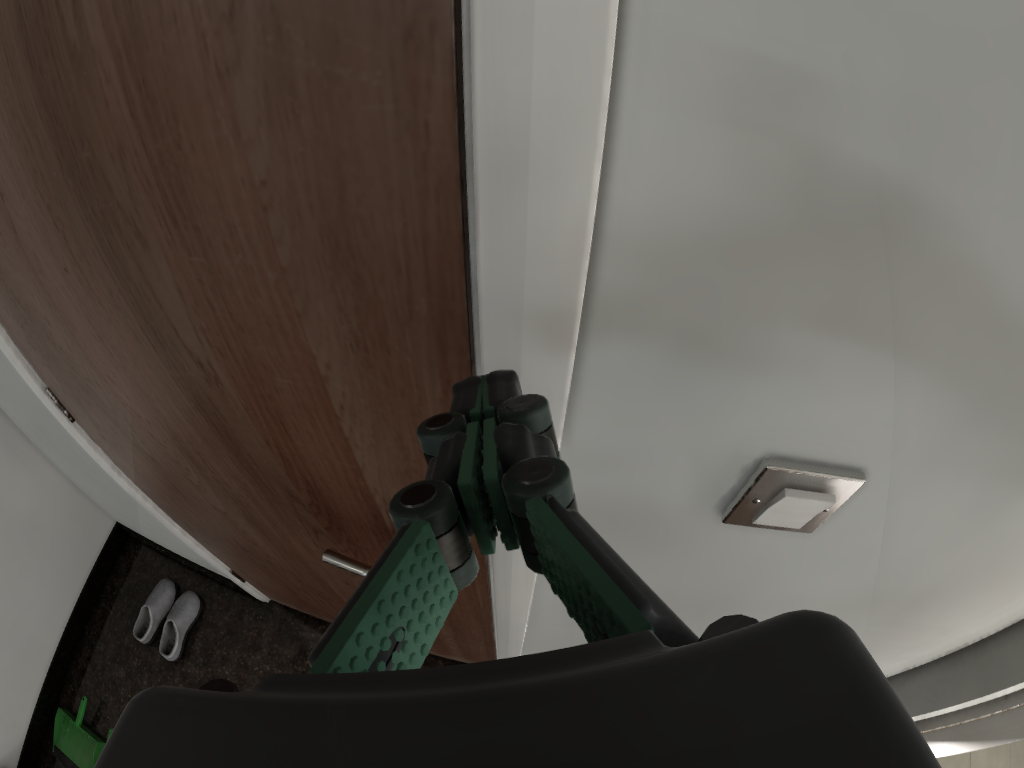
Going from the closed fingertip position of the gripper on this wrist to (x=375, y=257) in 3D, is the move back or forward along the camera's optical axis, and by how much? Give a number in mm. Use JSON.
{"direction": "forward", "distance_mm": 73}

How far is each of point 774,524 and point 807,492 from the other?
2.06 inches

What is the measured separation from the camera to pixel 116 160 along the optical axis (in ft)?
0.705

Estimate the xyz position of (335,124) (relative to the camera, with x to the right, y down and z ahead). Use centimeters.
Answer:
(-8.0, -11.7, 18.8)

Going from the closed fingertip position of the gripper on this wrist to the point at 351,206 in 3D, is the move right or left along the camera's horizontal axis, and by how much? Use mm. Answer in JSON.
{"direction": "left", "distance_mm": 72}

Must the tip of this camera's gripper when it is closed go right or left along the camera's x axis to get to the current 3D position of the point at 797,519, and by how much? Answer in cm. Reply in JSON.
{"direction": "right", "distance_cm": 22.3}

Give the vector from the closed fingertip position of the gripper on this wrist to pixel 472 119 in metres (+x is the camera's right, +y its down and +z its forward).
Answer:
(-0.009, -0.120, 0.006)

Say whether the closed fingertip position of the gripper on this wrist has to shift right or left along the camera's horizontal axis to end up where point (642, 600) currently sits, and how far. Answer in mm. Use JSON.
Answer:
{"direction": "right", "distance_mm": 27}

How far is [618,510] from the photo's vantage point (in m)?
0.380

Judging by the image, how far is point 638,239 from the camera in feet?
0.661

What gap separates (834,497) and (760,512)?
58 millimetres

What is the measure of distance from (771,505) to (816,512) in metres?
0.040

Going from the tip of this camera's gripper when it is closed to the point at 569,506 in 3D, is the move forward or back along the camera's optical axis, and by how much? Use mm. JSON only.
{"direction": "back", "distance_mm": 63}

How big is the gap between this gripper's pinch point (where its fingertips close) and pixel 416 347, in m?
0.134

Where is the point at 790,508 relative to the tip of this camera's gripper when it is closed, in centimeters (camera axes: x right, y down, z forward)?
(20.7, 7.5, 13.1)

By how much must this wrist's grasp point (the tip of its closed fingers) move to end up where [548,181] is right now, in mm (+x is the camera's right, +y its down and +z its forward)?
(21, -92, 7)

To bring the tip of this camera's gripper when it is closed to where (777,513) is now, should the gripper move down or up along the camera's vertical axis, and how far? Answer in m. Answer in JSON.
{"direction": "down", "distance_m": 0.081}

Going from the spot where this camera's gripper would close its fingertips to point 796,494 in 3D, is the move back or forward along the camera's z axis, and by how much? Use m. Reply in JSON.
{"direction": "forward", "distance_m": 0.115}

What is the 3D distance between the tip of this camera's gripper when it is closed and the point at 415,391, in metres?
0.162

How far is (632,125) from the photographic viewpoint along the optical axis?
6.45 inches
